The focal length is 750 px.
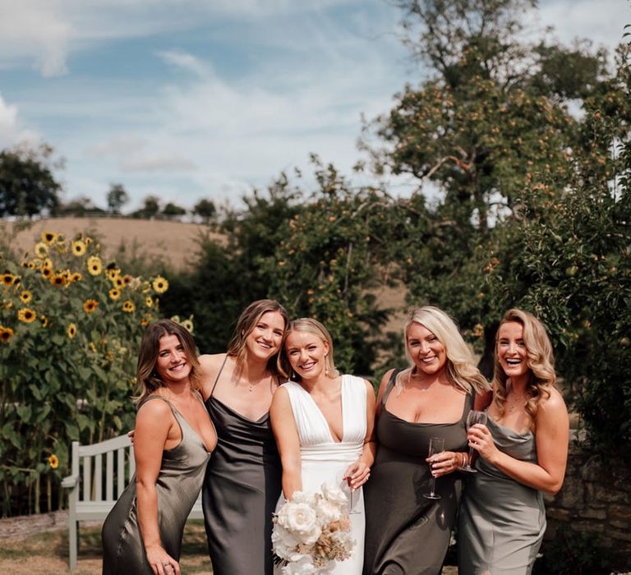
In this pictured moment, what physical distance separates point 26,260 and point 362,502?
4.90 m

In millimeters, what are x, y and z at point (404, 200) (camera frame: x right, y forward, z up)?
(1166, 9797, 1134)

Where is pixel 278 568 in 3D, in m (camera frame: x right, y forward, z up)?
(-0.18, 3.52, -1.32)

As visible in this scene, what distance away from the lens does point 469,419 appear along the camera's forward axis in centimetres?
329

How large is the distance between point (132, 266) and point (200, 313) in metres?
2.25

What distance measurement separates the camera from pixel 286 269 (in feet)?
30.4

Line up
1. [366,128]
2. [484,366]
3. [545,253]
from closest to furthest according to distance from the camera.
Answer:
[545,253] → [484,366] → [366,128]

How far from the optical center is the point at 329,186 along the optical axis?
31.2 ft

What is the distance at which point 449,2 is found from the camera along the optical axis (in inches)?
541

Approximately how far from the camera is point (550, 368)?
3.33 metres

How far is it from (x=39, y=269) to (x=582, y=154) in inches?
225

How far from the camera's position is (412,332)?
11.8 feet

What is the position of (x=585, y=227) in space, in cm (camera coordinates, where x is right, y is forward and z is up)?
(209, 579, 47)

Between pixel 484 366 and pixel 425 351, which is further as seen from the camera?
pixel 484 366

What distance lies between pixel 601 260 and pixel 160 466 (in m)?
3.74

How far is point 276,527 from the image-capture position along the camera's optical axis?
3.03 meters

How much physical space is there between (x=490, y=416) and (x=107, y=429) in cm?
510

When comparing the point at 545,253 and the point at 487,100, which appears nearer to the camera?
the point at 545,253

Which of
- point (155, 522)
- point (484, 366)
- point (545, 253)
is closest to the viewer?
point (155, 522)

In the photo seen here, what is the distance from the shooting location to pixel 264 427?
3744 mm

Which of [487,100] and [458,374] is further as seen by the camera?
[487,100]

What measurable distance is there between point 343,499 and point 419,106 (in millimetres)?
8908

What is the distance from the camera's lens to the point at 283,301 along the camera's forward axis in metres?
9.32
